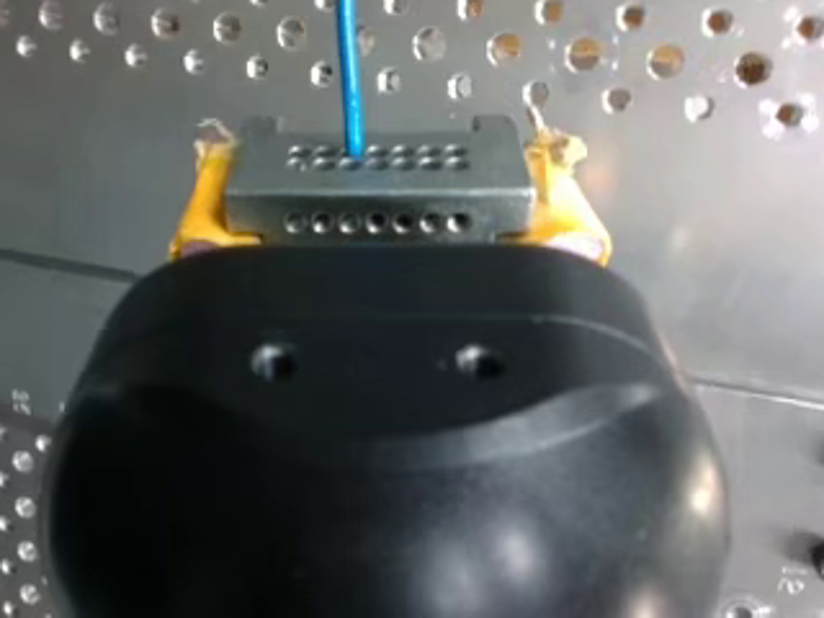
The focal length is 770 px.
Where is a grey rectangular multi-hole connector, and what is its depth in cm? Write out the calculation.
Pixel: (436, 186)
Endpoints: (230, 182), (528, 178)
Span in the image = √((528 - 230)² + (182 - 178)²) = 298 px
Physical span ≈ 4.6 cm
Distance from the camera = focal length · physical span / span in the image = 770 · 4.6 / 298 = 11.9 cm
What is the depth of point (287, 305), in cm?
8.3
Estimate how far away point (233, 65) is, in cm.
22.7
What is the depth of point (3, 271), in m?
0.273
